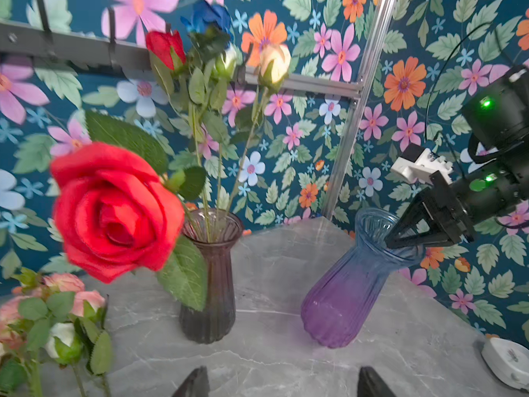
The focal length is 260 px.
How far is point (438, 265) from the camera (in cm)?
76.6
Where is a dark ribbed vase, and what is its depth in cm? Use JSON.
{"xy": [205, 325], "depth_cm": 45.5}
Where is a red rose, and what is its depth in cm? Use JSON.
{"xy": [117, 214], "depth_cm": 12.4}
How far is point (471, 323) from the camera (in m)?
0.73
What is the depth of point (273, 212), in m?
0.85
